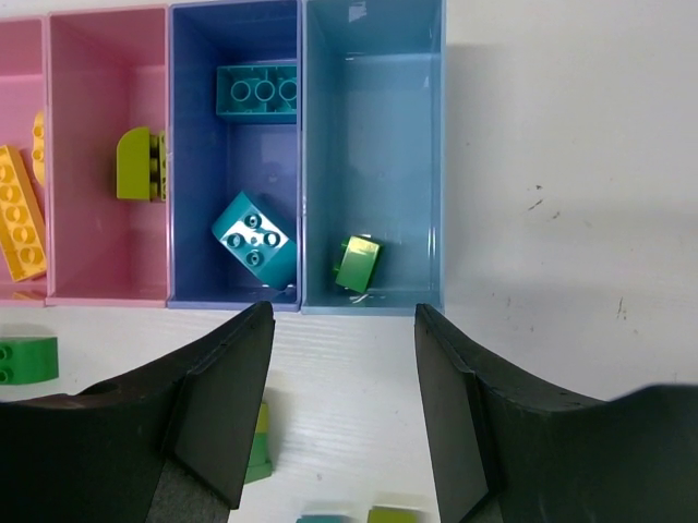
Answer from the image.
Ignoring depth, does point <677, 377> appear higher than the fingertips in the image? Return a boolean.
False.

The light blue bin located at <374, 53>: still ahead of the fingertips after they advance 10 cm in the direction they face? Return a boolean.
True

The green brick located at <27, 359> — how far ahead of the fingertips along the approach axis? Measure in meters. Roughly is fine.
0.06 m.

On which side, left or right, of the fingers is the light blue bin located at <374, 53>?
Right.

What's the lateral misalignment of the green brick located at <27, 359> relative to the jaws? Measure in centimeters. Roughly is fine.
Left 24 cm.

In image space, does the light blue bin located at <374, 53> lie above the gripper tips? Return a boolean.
True.

